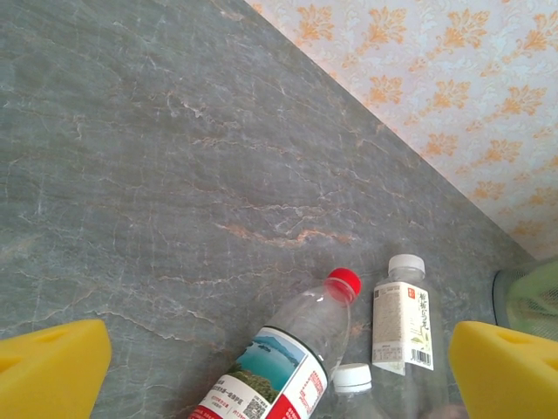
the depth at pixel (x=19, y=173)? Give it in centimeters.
23
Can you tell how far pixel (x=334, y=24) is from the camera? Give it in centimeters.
46
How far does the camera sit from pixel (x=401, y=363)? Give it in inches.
13
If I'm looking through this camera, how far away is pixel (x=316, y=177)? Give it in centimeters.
41
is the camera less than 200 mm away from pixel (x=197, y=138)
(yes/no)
no
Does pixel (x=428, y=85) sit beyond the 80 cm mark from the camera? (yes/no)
no
